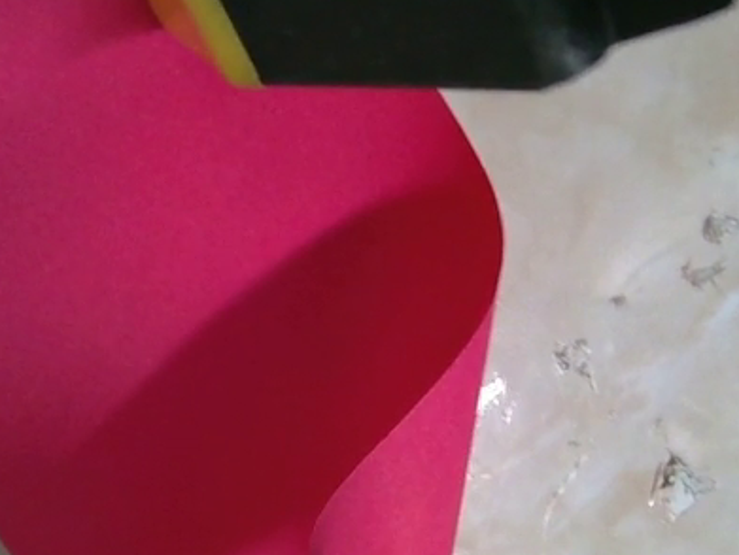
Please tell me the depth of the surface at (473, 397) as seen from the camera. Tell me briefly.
Somewhere near 14.0 cm.
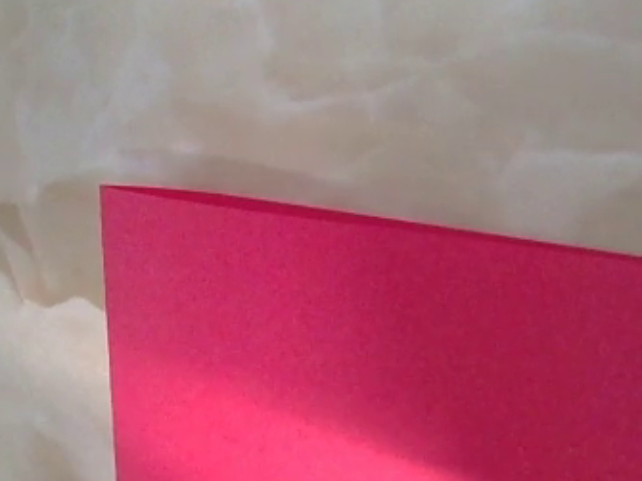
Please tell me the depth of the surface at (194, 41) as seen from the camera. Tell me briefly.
Somewhere near 12.4 cm.
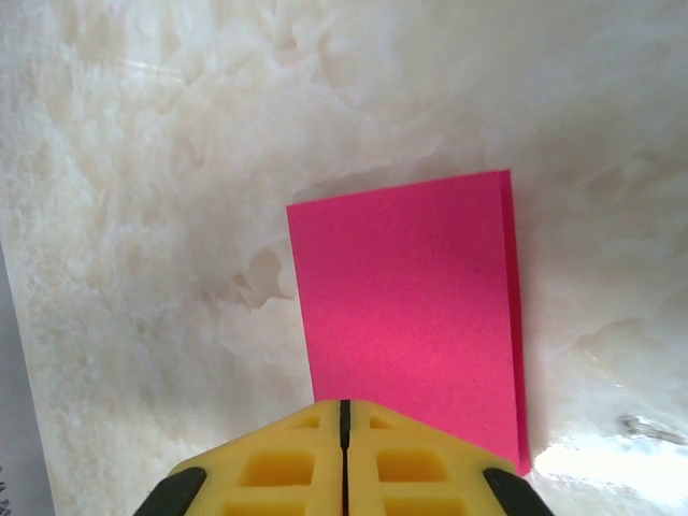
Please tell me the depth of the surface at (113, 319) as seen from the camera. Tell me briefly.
Somewhere near 34.2 cm.
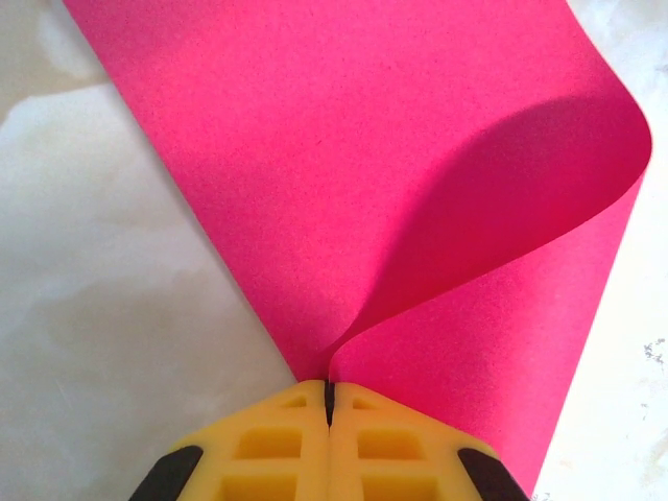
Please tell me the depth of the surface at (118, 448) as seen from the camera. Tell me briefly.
Somewhere near 8.5 cm.
